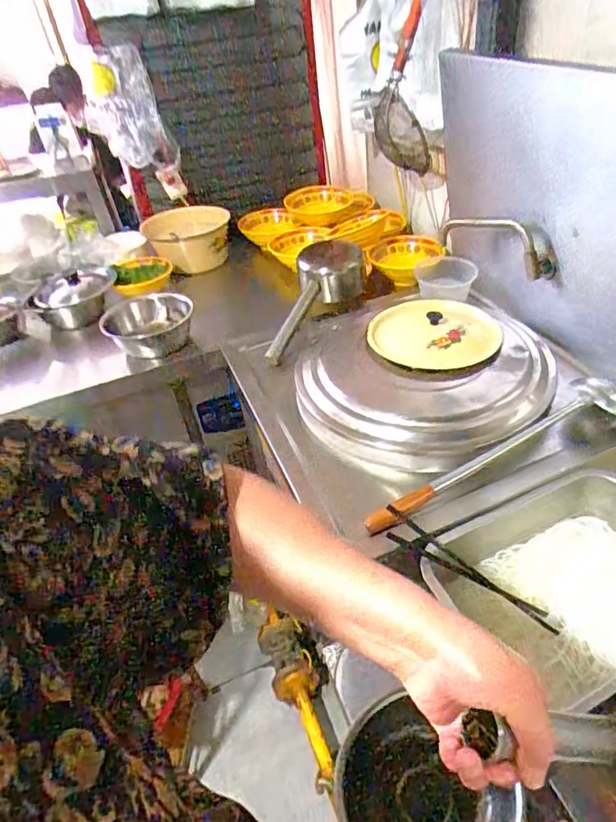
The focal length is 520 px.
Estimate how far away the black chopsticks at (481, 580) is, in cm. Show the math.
Opposite edges: (388, 511), (561, 632)
Actual size ≈ 29.3 cm
Size in pixels = sqrt((561 - 388)^2 + (632 - 511)^2) = 211 px
Distance from the camera = focal length * actual size / size in pixels = 520 * 29.3 / 211 = 72.2 cm
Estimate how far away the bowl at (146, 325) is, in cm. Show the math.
Opposite edges: (99, 325), (191, 325)
Actual size ≈ 20.9 cm
Size in pixels = 191 - 99 = 92 px
Distance from the camera = focal length * actual size / size in pixels = 520 * 20.9 / 92 = 118.1 cm
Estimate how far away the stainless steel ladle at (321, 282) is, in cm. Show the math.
Opposite edges: (265, 355), (366, 273)
Actual size ≈ 29.7 cm
Size in pixels = sqrt((366 - 265)^2 + (355 - 273)^2) = 130 px
Distance from the camera = focal length * actual size / size in pixels = 520 * 29.7 / 130 = 118.8 cm
